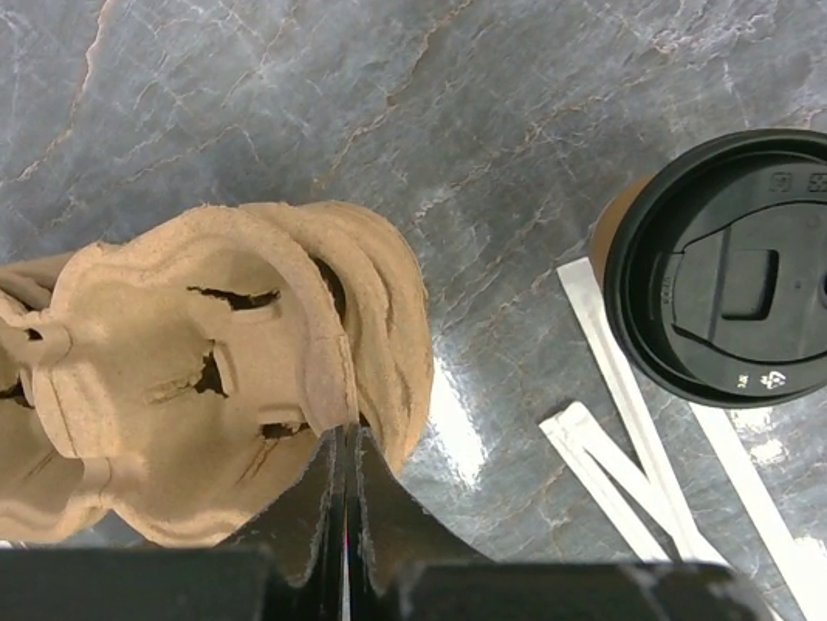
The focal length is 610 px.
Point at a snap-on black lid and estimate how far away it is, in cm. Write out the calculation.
Location: (722, 285)
Opposite edges: (722, 138), (722, 404)
Size in pixels = 404 − 138 = 266 px
True size ≈ 8.6 cm
Depth = focal length × true size ÷ size in pixels = 610 × 8.6 ÷ 266 = 19.7 cm
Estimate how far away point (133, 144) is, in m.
0.30
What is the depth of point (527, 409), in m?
0.31
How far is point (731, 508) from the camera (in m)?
0.31
